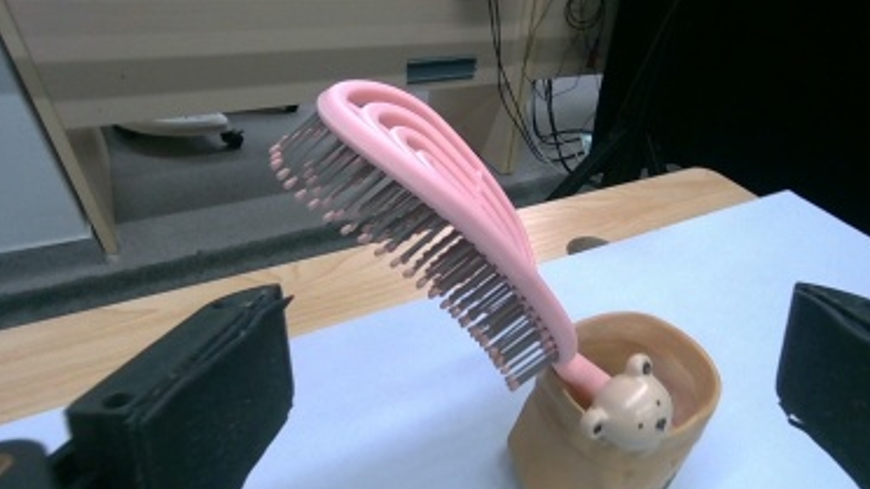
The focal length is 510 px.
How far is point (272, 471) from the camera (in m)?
0.245
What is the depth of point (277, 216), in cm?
143.1
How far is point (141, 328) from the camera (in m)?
0.324
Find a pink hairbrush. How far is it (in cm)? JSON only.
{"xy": [377, 164], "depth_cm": 12.2}
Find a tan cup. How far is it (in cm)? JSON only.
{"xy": [595, 485], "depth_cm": 20.7}
